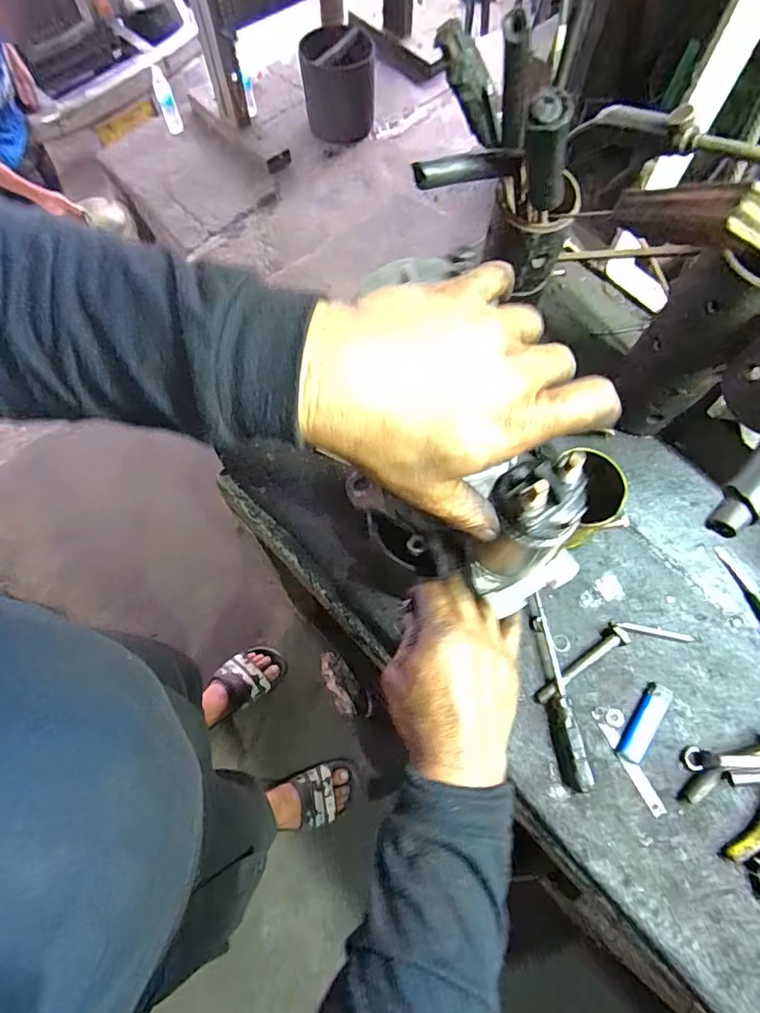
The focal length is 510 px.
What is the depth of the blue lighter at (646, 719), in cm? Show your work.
Edge pixels: (662, 687), (624, 761)
Actual span across the view ≈ 8.3 cm
Span in the image = √((662 - 624)² + (761 - 687)²) = 83 px
Depth = focal length · actual span / span in the image = 510 · 8.3 / 83 = 51.0 cm
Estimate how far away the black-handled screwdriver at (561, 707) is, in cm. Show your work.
Edge pixels: (530, 601), (586, 794)
Actual span across the view ≈ 20.0 cm
Span in the image = √((586 - 530)² + (794 - 601)²) = 201 px
Depth = focal length · actual span / span in the image = 510 · 20.0 / 201 = 50.7 cm
